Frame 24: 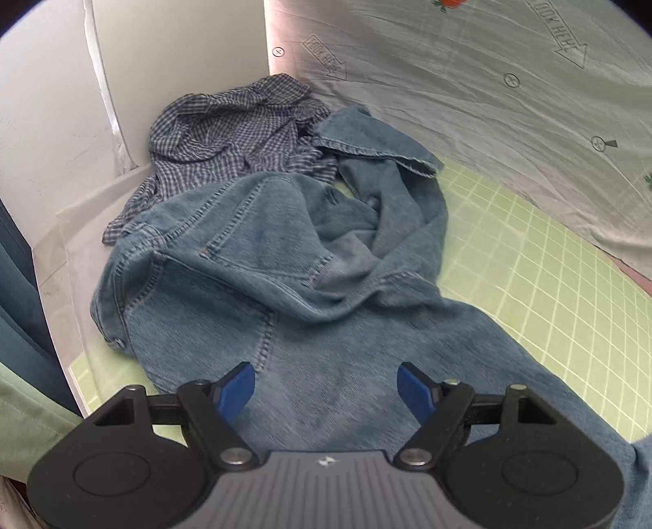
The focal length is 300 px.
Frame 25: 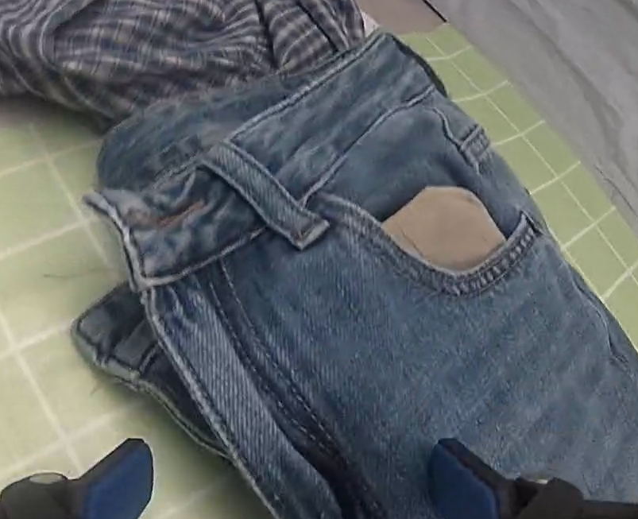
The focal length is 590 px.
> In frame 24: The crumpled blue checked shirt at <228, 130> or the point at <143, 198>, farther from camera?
crumpled blue checked shirt at <228, 130>
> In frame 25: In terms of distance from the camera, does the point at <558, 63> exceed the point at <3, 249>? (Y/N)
Y
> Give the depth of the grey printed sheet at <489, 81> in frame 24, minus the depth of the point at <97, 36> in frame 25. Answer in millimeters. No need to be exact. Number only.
160
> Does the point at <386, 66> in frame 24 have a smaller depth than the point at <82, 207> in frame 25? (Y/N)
N
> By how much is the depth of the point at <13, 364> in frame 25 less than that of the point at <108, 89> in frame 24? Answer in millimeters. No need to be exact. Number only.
154
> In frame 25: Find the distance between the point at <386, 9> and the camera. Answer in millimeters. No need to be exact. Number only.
405
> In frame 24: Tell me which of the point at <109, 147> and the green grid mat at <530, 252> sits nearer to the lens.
green grid mat at <530, 252>
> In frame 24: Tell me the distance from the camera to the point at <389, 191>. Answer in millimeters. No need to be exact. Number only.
348
